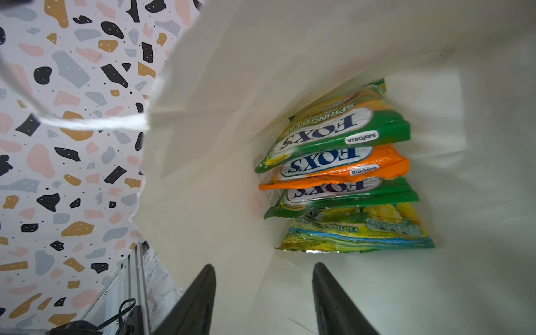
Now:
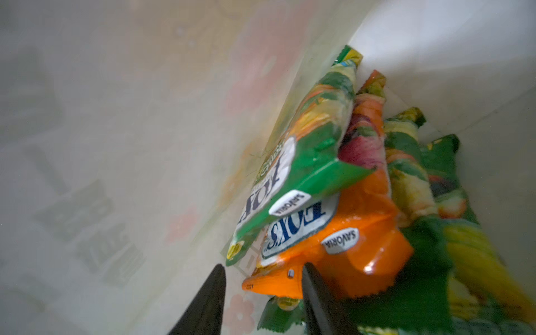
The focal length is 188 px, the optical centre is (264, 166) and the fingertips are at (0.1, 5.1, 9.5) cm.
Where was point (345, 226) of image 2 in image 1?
[375, 163]
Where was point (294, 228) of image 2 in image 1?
[326, 162]
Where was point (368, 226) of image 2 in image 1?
[391, 163]
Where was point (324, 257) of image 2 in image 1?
[347, 177]
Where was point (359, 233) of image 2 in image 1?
[380, 168]
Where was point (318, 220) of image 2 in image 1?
[352, 158]
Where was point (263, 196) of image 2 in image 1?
[330, 131]
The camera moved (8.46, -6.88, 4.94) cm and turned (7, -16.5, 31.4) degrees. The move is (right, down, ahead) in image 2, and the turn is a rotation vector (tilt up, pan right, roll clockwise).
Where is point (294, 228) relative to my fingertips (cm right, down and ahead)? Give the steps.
In image 1: (326, 162)
Lens distortion: small
With the camera's turn undone = (326, 162) rotated by (-7, 16.5, -31.4) degrees = (384, 133)
Shift in y = 133 − 228 = -95 px
Pixels from centre = 133 − 166 = -33 px
Depth = (focal length × move down − pixels from centre × move ahead) ÷ shift = (188 × (-6.88) − (-33) × 4.94) ÷ (-95) = (-1293.44 − (-163.02)) ÷ (-95) = -1130.42 ÷ (-95) = 11.9 cm
Right of the camera ≈ 2.0 cm
Down from the camera ≈ 3.7 cm
Offset = (right, down, depth) − fingertips = (2.0, 3.7, 11.9) − (0.1, 5.1, 9.5) = (1.9, -1.4, 2.4) cm
If I closed now, would that point be between the fingertips? no
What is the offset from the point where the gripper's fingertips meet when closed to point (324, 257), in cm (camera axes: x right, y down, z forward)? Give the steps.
In image 1: (347, 177)
Lens distortion: small
With the camera's turn undone = (347, 177) rotated by (-7, 16.5, -31.4) degrees = (419, 133)
Shift in y = 133 − 257 = -124 px
Pixels from centre = 133 − 166 = -33 px
Depth = (focal length × move down − pixels from centre × move ahead) ÷ shift = (188 × (-6.88) − (-33) × 4.94) ÷ (-124) = (-1293.44 − (-163.02)) ÷ (-124) = -1130.42 ÷ (-124) = 9.1 cm
Right of the camera ≈ 3.0 cm
Down from the camera ≈ 4.1 cm
Offset = (right, down, depth) − fingertips = (3.0, 4.1, 9.1) − (0.1, 5.1, 9.5) = (2.9, -1.0, -0.4) cm
If I closed now, would that point be between the fingertips? maybe
